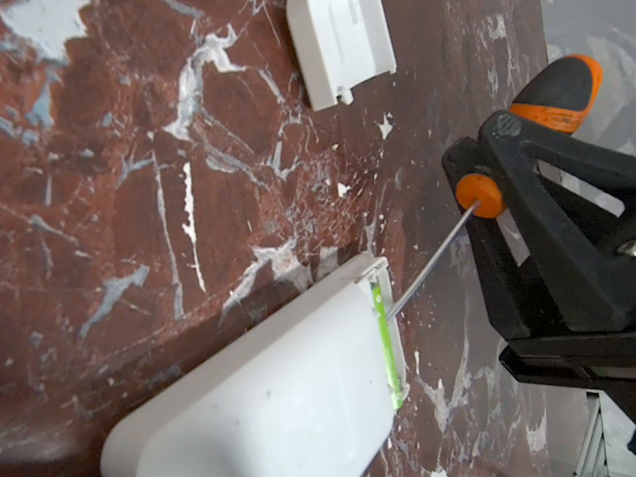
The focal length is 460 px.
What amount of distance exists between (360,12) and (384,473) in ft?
0.541

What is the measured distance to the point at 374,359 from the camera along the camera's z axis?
0.159m

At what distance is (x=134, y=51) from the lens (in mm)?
105

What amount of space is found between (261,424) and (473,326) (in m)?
0.215

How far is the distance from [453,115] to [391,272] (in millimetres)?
123

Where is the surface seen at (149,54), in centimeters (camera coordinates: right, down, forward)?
(-4.2, -4.3, 10.9)

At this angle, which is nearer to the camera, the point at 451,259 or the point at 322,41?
the point at 322,41

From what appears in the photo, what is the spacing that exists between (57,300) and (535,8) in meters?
0.548

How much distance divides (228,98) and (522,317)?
151mm

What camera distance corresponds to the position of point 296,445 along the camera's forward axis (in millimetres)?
118

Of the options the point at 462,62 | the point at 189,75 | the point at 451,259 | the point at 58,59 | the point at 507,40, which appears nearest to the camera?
the point at 58,59

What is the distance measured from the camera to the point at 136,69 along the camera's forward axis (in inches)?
4.13

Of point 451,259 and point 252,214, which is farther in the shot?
point 451,259

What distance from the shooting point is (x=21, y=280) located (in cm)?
7.7

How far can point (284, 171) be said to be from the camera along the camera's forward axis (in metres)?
0.153

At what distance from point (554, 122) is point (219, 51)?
145 mm

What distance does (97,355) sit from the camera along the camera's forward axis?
0.090m

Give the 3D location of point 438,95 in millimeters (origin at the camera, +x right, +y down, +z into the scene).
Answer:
(60, -73, 280)

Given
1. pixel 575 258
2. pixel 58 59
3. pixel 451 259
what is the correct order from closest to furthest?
pixel 58 59 < pixel 575 258 < pixel 451 259

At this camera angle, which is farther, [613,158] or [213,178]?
[613,158]

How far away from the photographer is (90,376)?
0.290 feet

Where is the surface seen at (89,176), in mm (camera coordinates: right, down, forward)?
(-49, -13, 92)

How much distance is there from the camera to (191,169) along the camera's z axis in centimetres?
11.8
